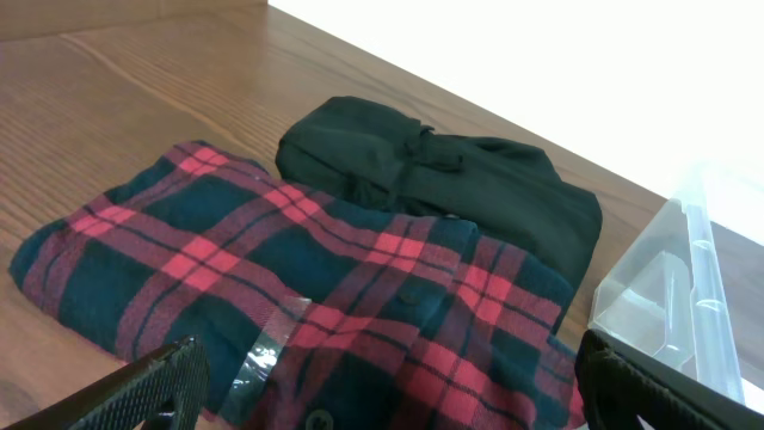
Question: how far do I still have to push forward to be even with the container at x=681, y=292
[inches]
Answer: 3.5 in

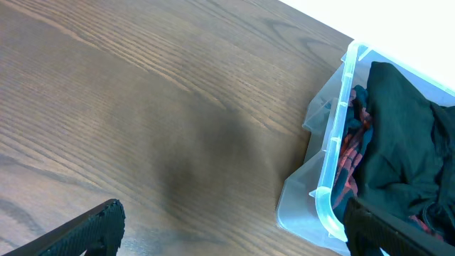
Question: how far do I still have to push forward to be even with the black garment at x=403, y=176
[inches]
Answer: 5.0 in

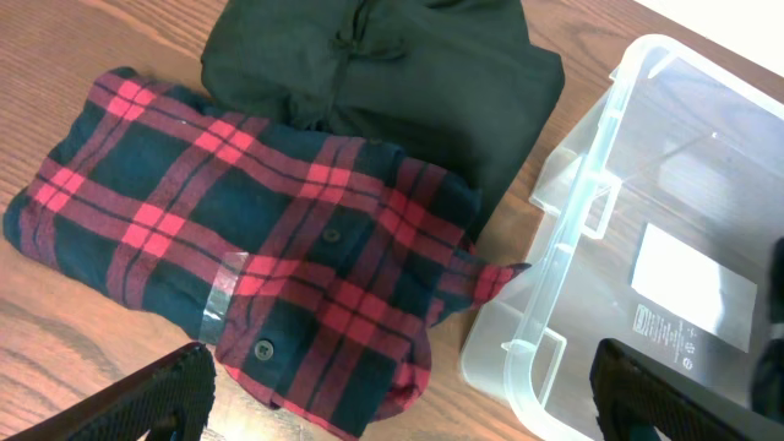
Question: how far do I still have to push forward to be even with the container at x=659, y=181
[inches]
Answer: 10.8 in

